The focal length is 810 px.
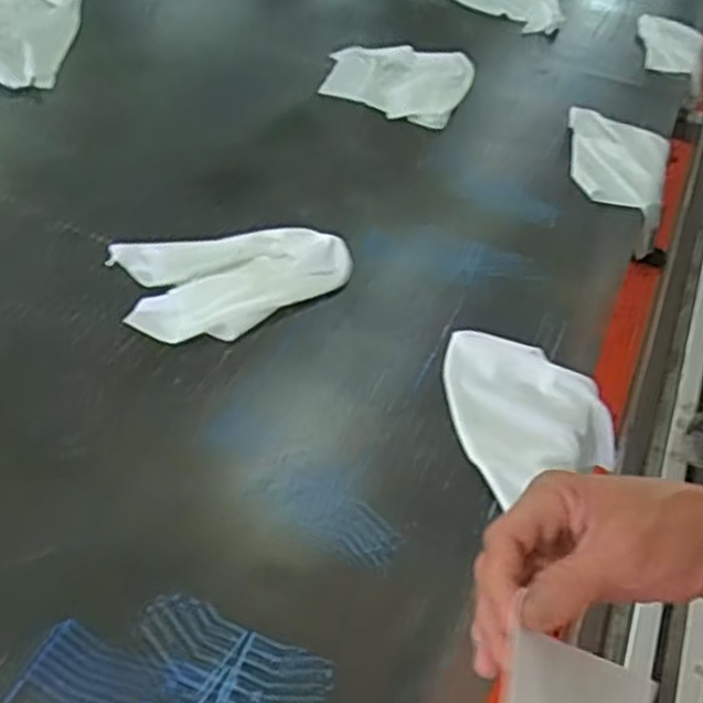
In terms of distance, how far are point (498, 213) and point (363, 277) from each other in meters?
0.248

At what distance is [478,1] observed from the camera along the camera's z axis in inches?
55.86

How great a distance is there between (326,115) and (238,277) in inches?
13.22

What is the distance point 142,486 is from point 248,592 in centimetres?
11.3

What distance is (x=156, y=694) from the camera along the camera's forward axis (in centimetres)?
48.9

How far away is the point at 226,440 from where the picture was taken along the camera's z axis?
0.635 meters

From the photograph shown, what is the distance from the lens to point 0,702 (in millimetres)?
472

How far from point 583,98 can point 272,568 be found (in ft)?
2.977

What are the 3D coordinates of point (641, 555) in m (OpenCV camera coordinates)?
(0.135, 0.095, 0.374)

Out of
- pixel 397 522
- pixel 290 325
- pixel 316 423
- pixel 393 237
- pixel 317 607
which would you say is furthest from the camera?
pixel 393 237

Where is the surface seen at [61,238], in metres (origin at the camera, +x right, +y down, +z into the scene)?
(-0.280, -0.109, 0.786)

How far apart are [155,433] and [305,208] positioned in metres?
0.364

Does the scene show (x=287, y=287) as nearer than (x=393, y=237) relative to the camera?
Yes

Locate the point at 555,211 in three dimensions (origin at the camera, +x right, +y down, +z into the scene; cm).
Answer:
(23.9, -16.4, 94.8)

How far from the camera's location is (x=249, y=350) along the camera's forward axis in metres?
0.700

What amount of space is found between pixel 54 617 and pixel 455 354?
1.236 ft

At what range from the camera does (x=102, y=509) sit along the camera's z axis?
22.63 inches

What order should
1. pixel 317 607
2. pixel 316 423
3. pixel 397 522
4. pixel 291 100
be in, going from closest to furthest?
pixel 317 607
pixel 397 522
pixel 316 423
pixel 291 100

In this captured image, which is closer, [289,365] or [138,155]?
[289,365]

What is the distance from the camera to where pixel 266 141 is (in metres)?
0.915

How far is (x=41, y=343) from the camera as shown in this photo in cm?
66.8

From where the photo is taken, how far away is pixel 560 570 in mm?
379
